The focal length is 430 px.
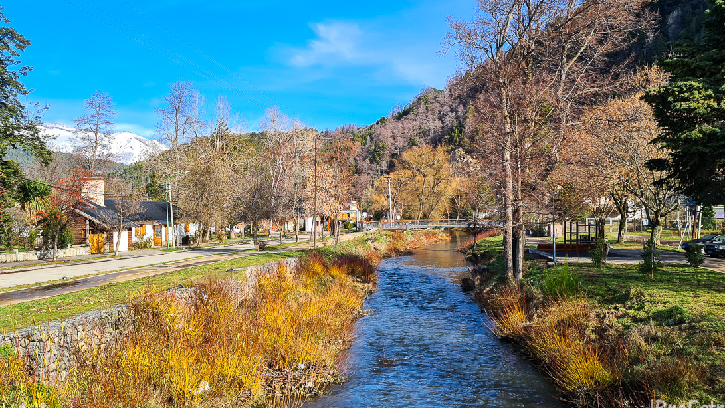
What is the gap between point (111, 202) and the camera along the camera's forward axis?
45.3m

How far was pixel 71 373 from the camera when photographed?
19.5 feet

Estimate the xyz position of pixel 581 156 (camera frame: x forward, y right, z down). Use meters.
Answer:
(23.32, 11.53, -2.52)

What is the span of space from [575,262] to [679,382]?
1415 cm

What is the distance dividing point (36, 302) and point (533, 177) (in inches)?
680

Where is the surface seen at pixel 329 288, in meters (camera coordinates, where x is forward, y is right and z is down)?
(17.74, -1.40, 3.47)

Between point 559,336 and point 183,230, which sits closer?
point 559,336

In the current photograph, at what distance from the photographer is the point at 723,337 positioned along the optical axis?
329 inches

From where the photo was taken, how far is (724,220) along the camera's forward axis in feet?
165

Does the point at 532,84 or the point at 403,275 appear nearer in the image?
the point at 532,84

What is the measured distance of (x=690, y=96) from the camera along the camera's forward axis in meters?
12.3

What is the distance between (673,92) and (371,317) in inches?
473

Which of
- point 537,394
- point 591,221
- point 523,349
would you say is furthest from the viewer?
point 591,221

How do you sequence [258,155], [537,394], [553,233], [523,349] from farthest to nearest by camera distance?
[258,155]
[553,233]
[523,349]
[537,394]

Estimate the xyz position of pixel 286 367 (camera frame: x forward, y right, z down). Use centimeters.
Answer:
(949, -171, 361)

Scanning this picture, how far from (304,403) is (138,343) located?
12.0 ft

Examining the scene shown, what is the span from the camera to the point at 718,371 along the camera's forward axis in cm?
760

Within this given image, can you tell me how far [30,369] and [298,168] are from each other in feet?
138

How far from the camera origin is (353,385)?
10.00 metres

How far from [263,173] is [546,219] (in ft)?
103

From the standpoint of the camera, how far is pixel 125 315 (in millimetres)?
8071

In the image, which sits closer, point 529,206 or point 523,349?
point 523,349

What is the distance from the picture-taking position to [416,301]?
1960 cm
